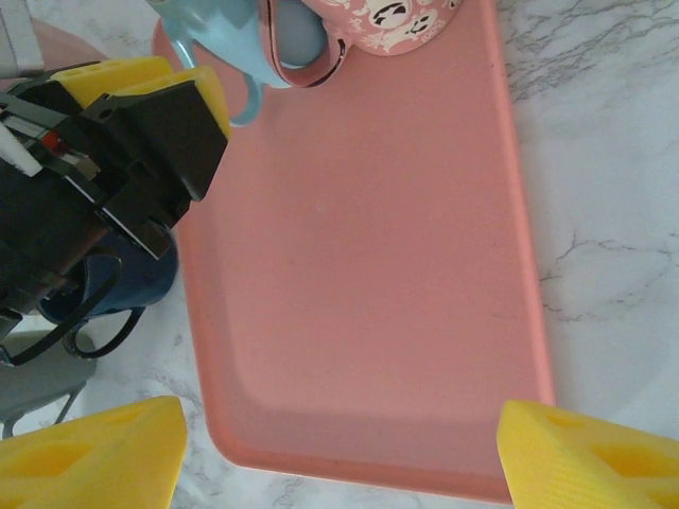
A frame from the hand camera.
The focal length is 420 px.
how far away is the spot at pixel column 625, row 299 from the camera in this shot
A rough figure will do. 8 inches.
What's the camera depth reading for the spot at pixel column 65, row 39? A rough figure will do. 14 inches.
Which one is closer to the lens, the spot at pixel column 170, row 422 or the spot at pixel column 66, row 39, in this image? The spot at pixel column 170, row 422.
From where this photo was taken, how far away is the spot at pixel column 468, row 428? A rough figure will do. 10 inches.
